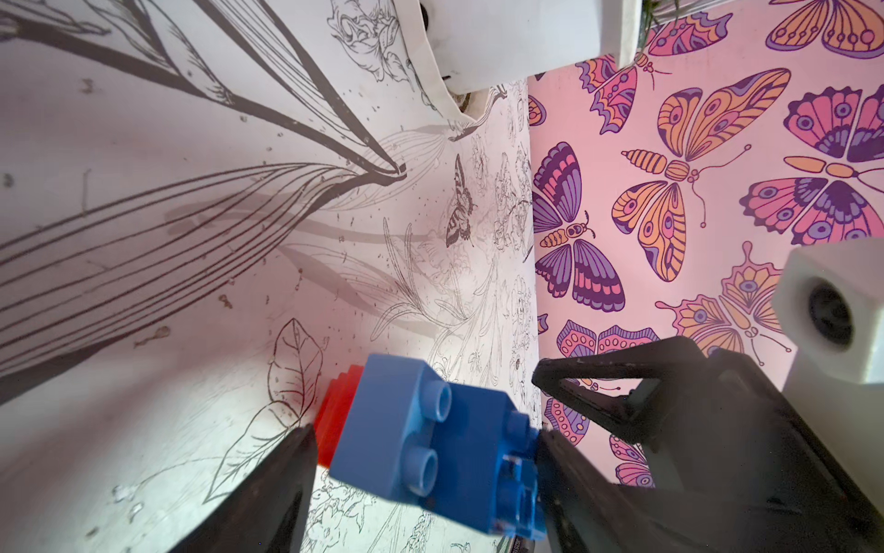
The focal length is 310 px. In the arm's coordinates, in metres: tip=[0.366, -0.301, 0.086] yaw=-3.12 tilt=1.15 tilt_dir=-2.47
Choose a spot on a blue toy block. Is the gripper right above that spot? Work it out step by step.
Blue toy block: pixel (396, 431)
Spot straight below the gripper: (428, 447)
Error right in the picture ≈ -0.021 m
Error up in the picture ≈ 0.010 m
Picture right, in the arm's axes = (cos(yaw), sin(yaw)) = (cos(-3.12), sin(-3.12)) = (-1.000, -0.022)
Picture up, in the arm's axes = (-sin(yaw), cos(yaw)) = (0.022, -1.000)
Move = error right × picture right + error up × picture up = -0.021 × (-1.000, -0.022) + 0.010 × (0.022, -1.000) = (0.021, -0.010) m
Goal = tip + move = (0.366, -0.301) + (0.021, -0.010) = (0.387, -0.311) m
Length of the move = √(0.021² + (-0.010)²) = 0.023 m
Lined up (within 0.02 m)? 0.023 ≥ 0.02, so no
